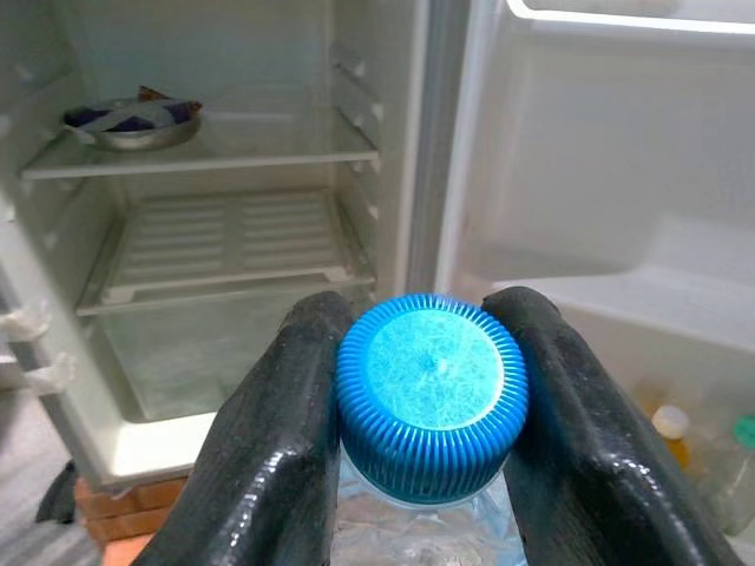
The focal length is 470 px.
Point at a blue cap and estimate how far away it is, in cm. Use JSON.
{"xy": [431, 377], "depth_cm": 7.2}
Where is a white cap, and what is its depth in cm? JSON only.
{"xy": [669, 419], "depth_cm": 46.7}
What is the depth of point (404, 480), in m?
0.069
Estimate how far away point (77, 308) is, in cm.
59.5
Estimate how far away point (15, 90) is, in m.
0.505
